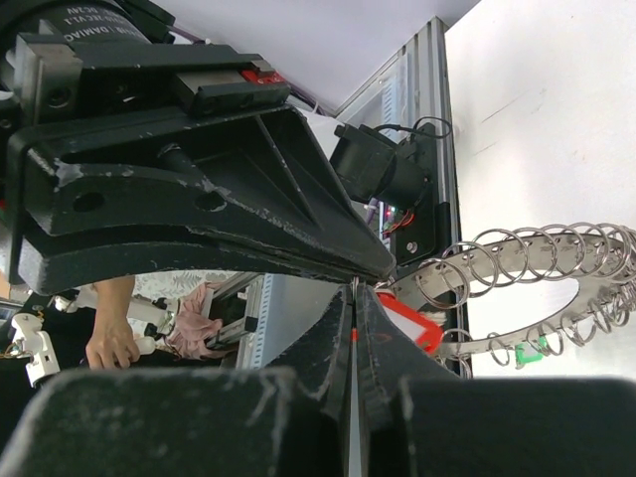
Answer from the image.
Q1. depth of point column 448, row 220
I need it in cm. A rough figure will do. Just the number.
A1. 49

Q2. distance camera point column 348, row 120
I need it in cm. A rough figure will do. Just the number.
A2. 81

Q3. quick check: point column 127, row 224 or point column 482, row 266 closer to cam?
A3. point column 127, row 224

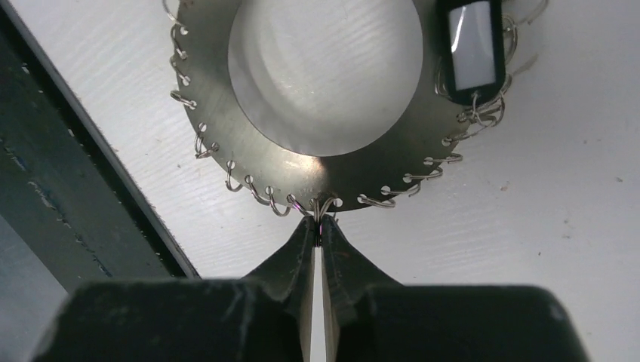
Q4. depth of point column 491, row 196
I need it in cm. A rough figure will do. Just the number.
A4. 17

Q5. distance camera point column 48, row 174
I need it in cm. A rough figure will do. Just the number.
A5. 24

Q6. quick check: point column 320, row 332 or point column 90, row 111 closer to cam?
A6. point column 320, row 332

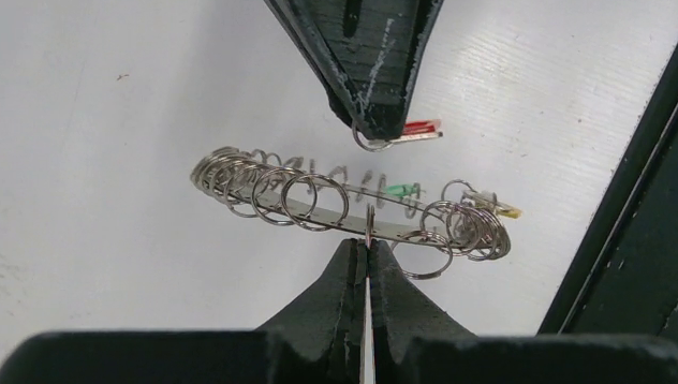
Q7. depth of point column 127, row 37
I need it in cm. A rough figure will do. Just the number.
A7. 41

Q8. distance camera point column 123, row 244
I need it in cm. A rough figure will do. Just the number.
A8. 44

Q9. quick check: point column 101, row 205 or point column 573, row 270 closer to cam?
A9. point column 573, row 270

